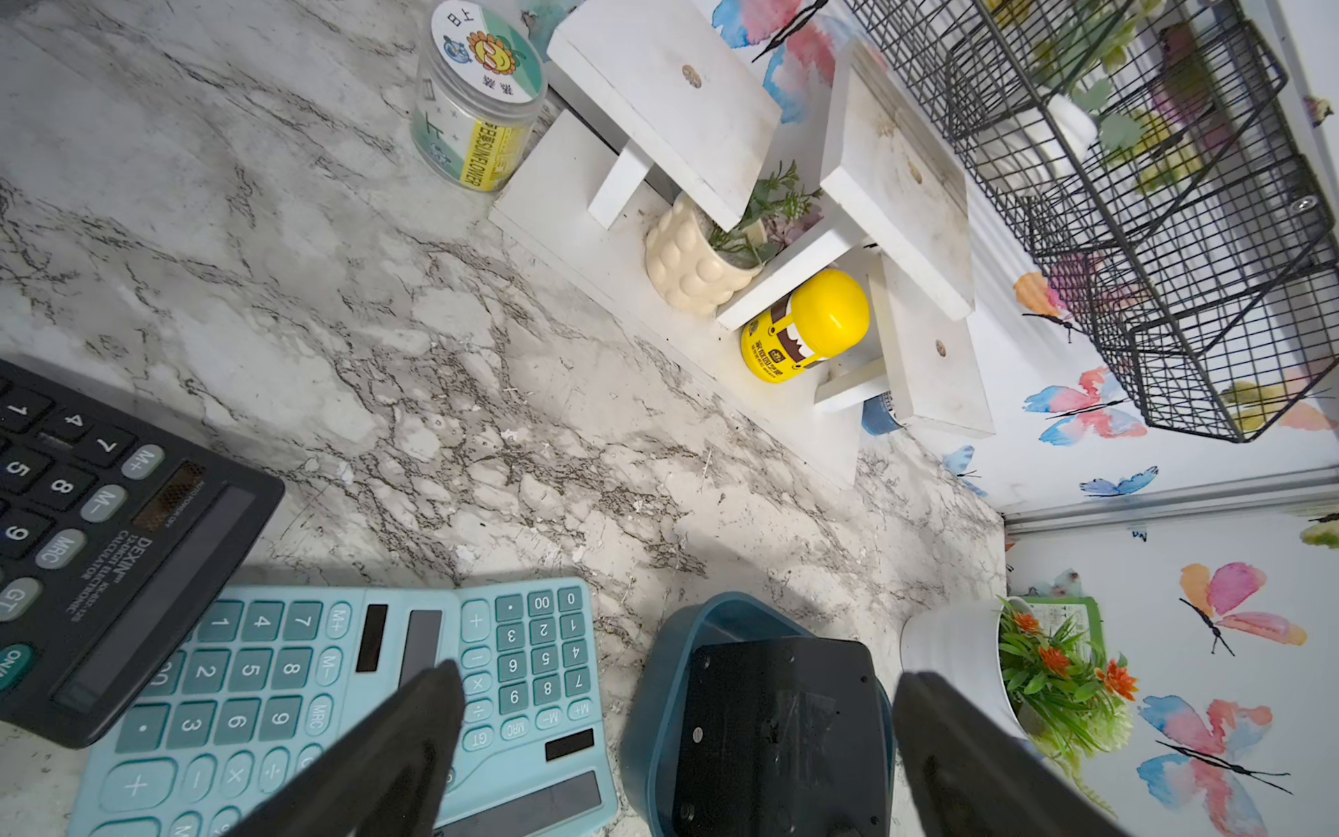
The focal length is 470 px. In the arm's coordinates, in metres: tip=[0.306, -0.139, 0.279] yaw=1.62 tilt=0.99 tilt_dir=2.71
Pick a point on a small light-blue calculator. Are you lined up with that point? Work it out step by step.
Small light-blue calculator: pixel (290, 660)
Where the gripper would land, going straight down: (442, 644)
Offset right in the image: about -0.069 m
Offset up in the image: about -0.007 m
Image right, in the arm's axes = (cos(yaw), sin(yaw)) = (cos(1.62), sin(1.62)) = (-0.049, 0.999)
Image up, in the arm's axes = (-sin(yaw), cos(yaw)) = (-0.999, -0.049)
Move = offset right * image right + offset up * image up = -0.069 * (-0.049, 0.999) + (-0.007) * (-0.999, -0.049) = (0.010, -0.069) m
Target = tip + move = (0.306, -0.139) + (0.010, -0.069) = (0.316, -0.208) m
Distance to move = sqrt(0.010^2 + (-0.069)^2) = 0.070 m
Lined up (within 0.02 m)? 0.070 >= 0.02, so no
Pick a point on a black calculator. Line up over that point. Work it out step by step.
Black calculator: pixel (132, 518)
Where the gripper would land, going straight down: (442, 644)
Offset right in the image: about -0.143 m
Offset up in the image: about 0.055 m
Image right, in the arm's axes = (cos(yaw), sin(yaw)) = (cos(1.62), sin(1.62)) = (-0.049, 0.999)
Image up, in the arm's axes = (-sin(yaw), cos(yaw)) = (-0.999, -0.049)
Move = offset right * image right + offset up * image up = -0.143 * (-0.049, 0.999) + 0.055 * (-0.999, -0.049) = (-0.048, -0.146) m
Target = tip + move = (0.306, -0.139) + (-0.048, -0.146) = (0.258, -0.285) m
Distance to move = sqrt((-0.048)^2 + (-0.146)^2) = 0.154 m
Lined up before moving (within 0.02 m)? 0.154 >= 0.02, so no
